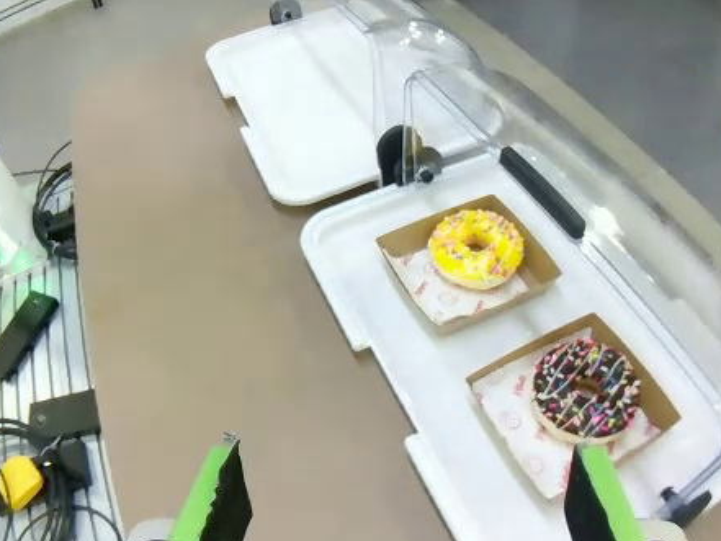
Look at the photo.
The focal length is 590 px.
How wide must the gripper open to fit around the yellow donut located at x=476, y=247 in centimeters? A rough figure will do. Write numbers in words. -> nine centimetres
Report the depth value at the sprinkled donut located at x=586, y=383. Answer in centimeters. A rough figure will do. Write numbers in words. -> forty-seven centimetres
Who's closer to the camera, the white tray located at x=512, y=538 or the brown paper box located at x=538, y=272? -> the white tray
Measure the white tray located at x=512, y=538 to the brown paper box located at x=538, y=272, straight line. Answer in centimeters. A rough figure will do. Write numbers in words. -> twenty-six centimetres
